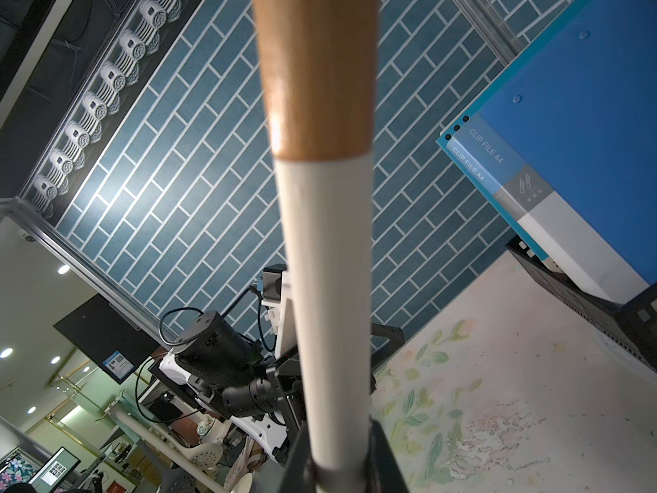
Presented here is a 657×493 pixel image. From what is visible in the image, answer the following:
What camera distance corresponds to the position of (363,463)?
64 millimetres

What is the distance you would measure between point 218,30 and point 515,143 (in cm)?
63.1

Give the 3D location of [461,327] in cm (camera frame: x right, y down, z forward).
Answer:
(27.2, 15.4, 61.5)

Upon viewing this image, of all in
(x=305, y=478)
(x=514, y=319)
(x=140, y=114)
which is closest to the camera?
(x=305, y=478)

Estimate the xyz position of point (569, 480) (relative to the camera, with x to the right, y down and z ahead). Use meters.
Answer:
(0.249, 0.225, 0.304)

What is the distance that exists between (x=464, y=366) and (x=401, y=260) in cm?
28.9

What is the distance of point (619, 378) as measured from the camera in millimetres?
333

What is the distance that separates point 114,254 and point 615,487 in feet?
3.23

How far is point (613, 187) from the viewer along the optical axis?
325 millimetres

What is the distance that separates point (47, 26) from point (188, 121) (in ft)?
5.18

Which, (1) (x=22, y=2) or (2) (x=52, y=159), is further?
(1) (x=22, y=2)

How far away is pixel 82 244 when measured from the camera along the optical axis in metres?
0.79

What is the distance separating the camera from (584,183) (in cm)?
33.5

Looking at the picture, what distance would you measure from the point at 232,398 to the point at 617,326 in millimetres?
408

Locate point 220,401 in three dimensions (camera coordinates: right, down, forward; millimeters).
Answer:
(-122, 165, 344)

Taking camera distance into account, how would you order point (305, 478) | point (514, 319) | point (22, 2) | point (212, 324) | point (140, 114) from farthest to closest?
point (22, 2) → point (140, 114) → point (514, 319) → point (212, 324) → point (305, 478)

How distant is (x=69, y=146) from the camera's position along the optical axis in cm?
73.7

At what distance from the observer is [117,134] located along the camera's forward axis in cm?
72.6

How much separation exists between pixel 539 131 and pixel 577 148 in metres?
0.04

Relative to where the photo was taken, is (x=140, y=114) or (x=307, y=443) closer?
(x=307, y=443)

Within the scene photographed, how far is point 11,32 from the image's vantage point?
5.812 ft

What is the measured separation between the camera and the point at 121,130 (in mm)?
723
